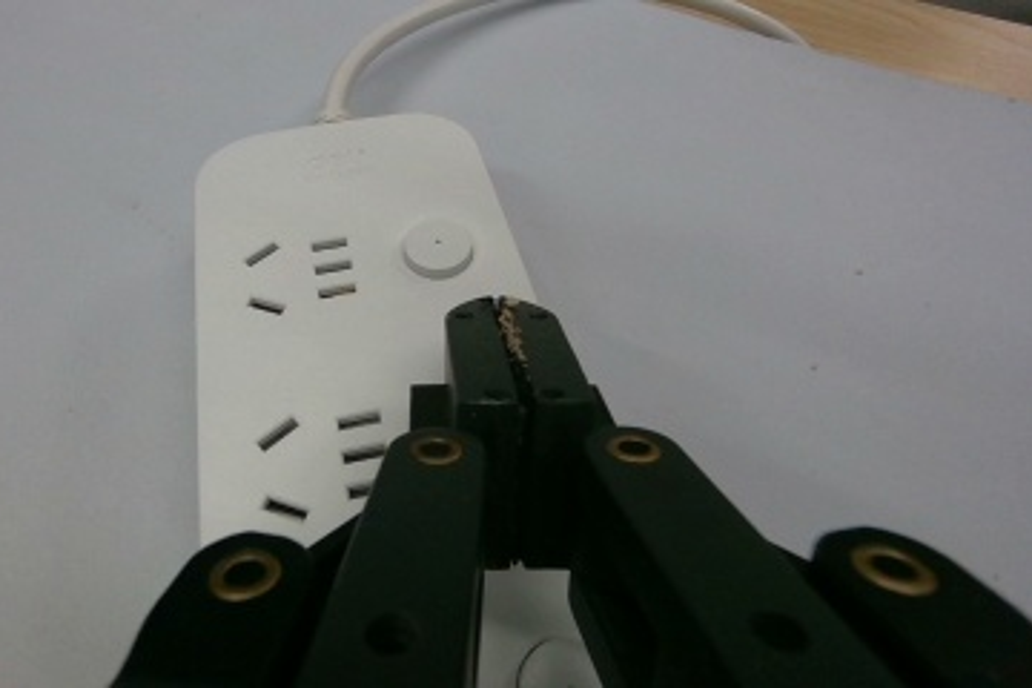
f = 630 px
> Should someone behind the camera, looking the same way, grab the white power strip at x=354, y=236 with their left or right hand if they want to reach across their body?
Right
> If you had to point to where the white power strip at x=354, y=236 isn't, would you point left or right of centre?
Right
